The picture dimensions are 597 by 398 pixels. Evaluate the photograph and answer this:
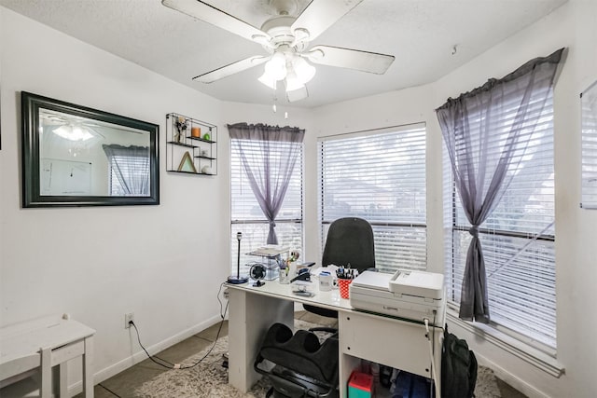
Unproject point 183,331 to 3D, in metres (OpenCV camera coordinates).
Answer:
(-1.12, 1.29, 2.64)

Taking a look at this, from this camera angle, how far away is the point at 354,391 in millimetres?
1577

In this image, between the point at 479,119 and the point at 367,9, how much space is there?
4.01 ft

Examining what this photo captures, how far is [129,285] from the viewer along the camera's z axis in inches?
87.0

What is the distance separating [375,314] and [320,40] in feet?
6.07

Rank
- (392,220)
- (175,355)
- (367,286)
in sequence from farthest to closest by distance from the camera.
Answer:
(392,220), (175,355), (367,286)

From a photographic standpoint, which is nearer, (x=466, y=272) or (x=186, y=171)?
(x=466, y=272)

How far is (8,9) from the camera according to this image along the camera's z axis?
5.25ft

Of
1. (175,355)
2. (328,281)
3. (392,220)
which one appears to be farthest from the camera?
(392,220)

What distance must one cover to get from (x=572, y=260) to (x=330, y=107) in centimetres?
252

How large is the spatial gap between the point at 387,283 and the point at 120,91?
2444mm

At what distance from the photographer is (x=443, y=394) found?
1.40 m

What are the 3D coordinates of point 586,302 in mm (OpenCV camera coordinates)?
(1567, 564, 1471)

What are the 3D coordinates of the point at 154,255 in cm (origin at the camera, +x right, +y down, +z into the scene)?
(-128, 51, 241)

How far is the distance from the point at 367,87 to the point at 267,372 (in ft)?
8.72

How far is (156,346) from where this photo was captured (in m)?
2.38

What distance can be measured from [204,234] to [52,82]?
172cm

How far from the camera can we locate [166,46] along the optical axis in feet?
6.59

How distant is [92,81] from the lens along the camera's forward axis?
6.55 feet

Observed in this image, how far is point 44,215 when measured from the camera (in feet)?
5.71

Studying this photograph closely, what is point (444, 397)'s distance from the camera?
140 cm

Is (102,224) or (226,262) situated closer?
(102,224)

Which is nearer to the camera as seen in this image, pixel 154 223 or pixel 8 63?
pixel 8 63
